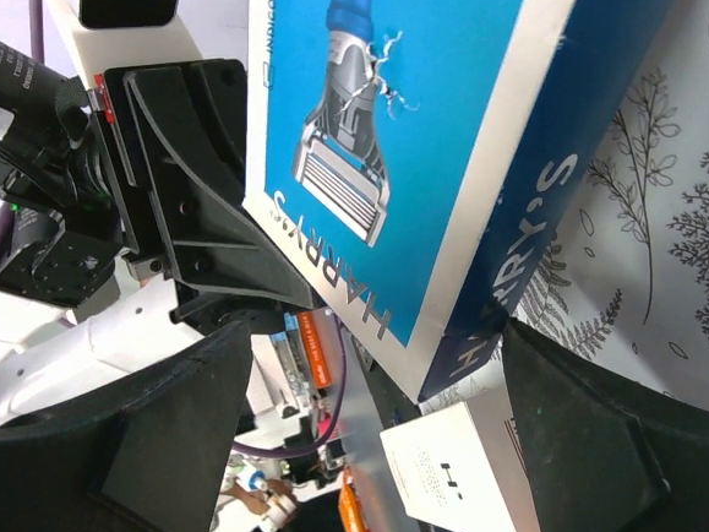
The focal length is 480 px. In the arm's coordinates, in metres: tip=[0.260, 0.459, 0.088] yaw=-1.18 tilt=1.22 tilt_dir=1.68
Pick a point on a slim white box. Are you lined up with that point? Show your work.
Slim white box: at (479, 471)
Going straight down, the gripper lands at: (553, 284)
Gap right in the picture ≈ 0.018 m (measured parallel to the ground, though from here the point appears left of the landing spot)
Gap up in the picture ≈ -0.068 m
Picture right, in the arm's axes = (cos(yaw), sin(yaw)) = (cos(-1.18), sin(-1.18)) = (0.381, -0.925)
Picture up, in the arm's axes = (-sin(yaw), cos(yaw)) = (0.925, 0.381)
Move = gap right × picture right + gap up × picture up = 0.018 × (0.381, -0.925) + (-0.068) × (0.925, 0.381) = (-0.056, -0.043) m
Goal = tip + move = (0.260, 0.459) + (-0.056, -0.043) = (0.204, 0.416) m
Length of the move = √((-0.056)² + (-0.043)²) = 0.071 m
Lined up (within 0.02 m)? 0.071 ≥ 0.02, so no
